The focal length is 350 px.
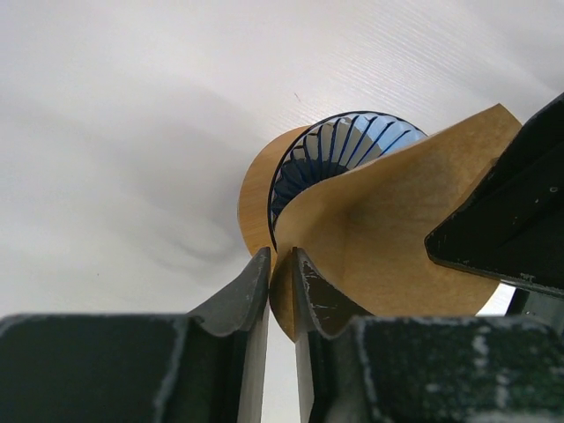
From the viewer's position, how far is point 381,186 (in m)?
0.16

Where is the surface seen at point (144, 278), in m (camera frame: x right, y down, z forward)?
(-0.132, 0.060, 0.320)

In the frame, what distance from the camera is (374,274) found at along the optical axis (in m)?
0.16

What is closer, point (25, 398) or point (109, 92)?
point (25, 398)

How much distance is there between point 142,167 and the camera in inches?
12.57

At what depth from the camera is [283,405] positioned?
1.122 feet

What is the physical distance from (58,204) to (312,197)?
0.27 metres

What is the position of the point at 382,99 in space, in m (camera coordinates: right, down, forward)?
(0.100, -0.119, 0.355)

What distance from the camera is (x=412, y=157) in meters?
0.15

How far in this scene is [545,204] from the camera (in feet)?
0.38

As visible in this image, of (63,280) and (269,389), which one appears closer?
(63,280)

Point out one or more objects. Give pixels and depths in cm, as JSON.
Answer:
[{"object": "coffee filter", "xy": [397, 239], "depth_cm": 15.8}, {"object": "dripper", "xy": [339, 145], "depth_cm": 17.6}]

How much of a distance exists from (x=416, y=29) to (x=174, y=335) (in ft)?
1.36

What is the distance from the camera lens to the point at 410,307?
0.15 metres

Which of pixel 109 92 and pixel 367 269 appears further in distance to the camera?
pixel 109 92

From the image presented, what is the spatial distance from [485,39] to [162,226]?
0.39m

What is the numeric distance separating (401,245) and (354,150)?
0.06 metres

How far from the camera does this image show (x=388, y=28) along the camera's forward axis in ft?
1.17
